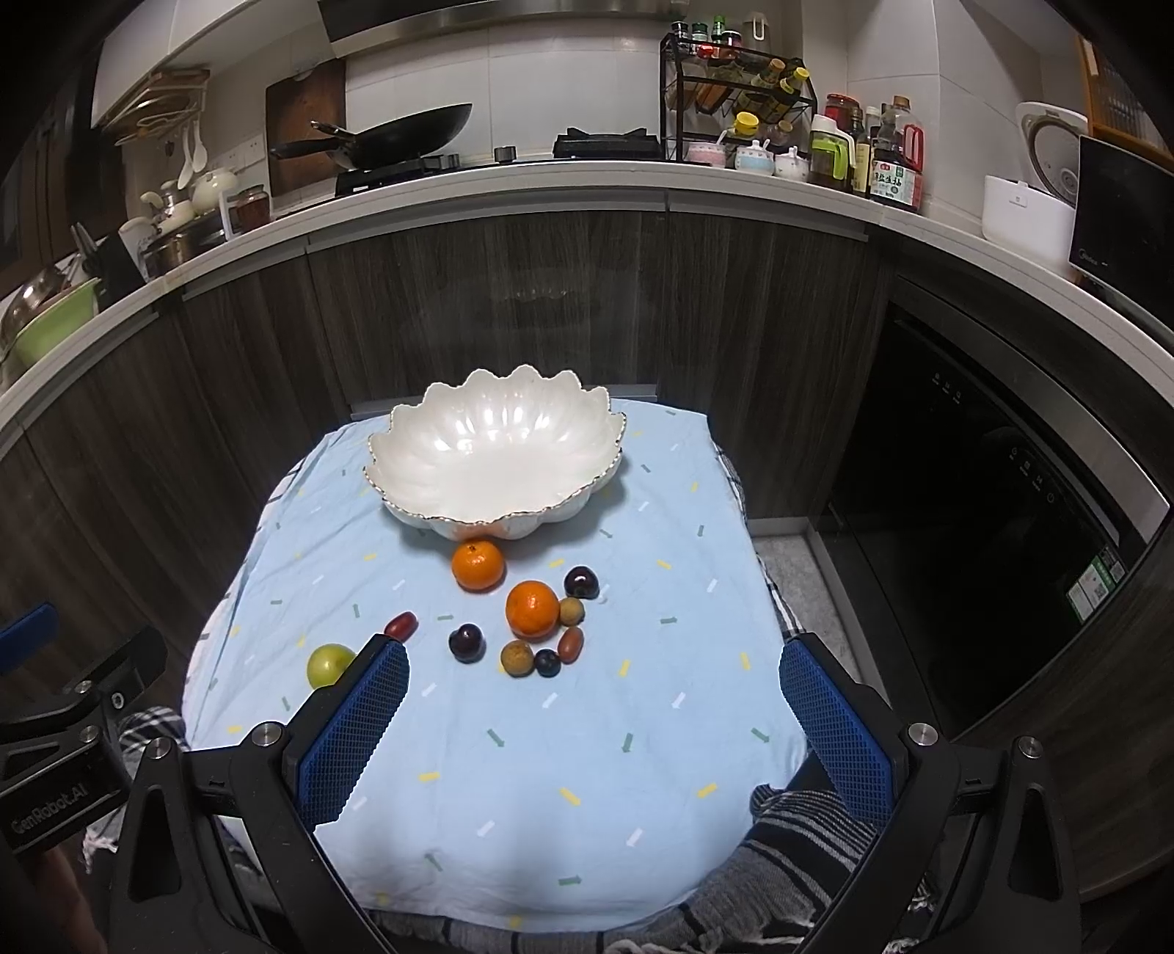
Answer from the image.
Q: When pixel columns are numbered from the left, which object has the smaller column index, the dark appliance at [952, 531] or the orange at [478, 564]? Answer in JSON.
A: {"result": "the orange"}
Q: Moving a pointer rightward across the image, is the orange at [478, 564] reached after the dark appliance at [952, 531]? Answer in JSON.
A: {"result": "no"}
